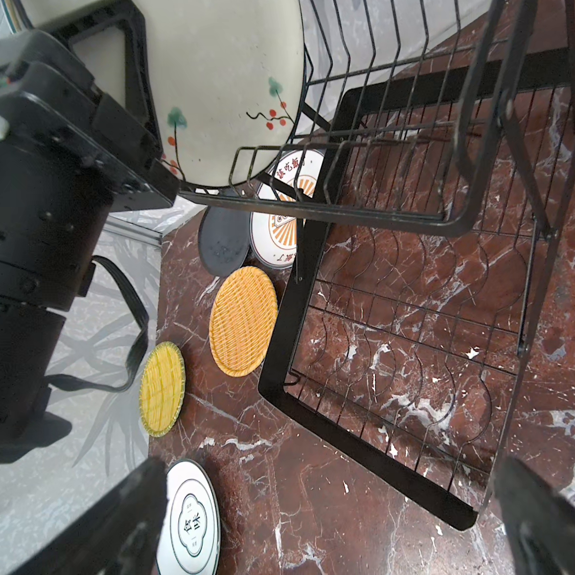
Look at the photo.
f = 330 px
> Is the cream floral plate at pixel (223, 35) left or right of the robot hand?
left
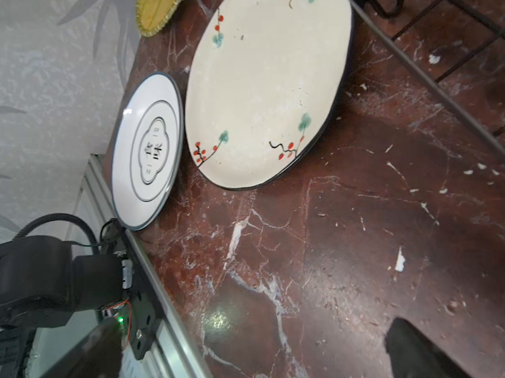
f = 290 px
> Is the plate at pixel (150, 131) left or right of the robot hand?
left
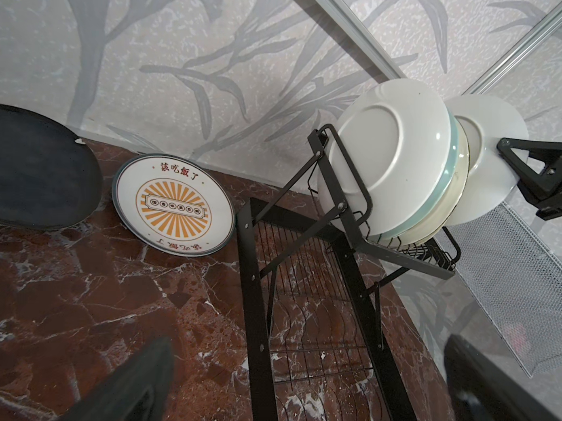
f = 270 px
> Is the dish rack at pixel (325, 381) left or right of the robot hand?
right
